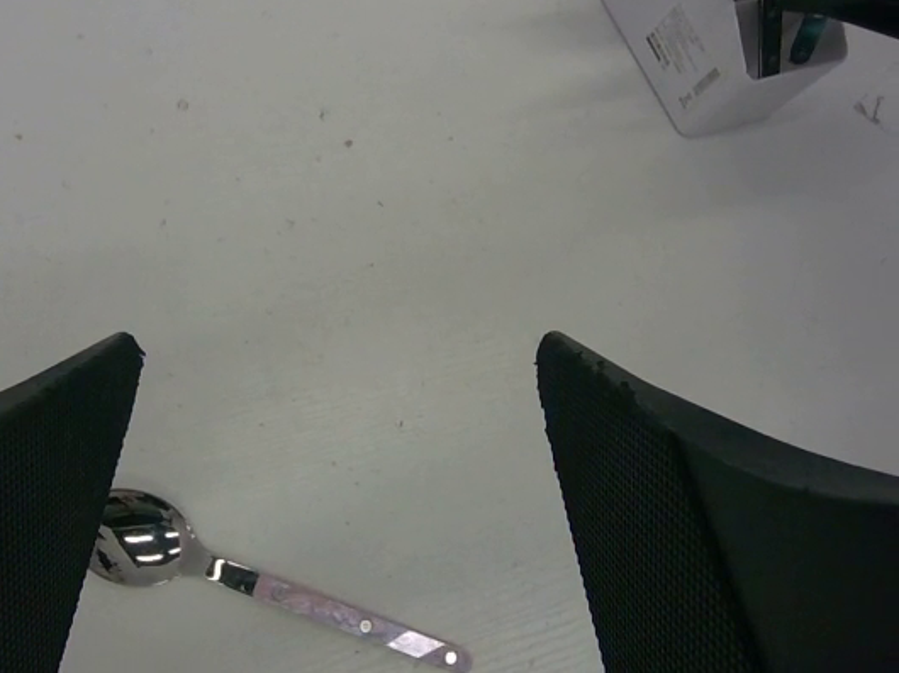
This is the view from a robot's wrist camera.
the handle at <301, 600> lateral offset: 1 inch to the left.
the handle at <301, 600> camera range: 13 inches.
